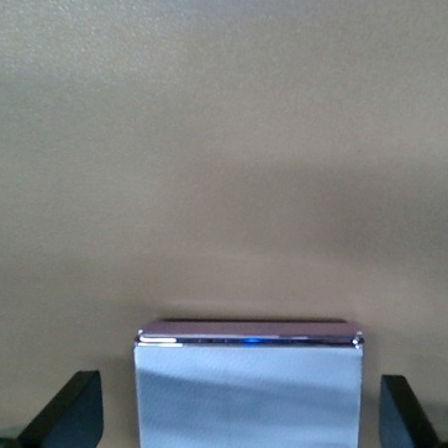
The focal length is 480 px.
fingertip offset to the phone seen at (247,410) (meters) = 0.001 to the right / 0.006 down / 0.005 back
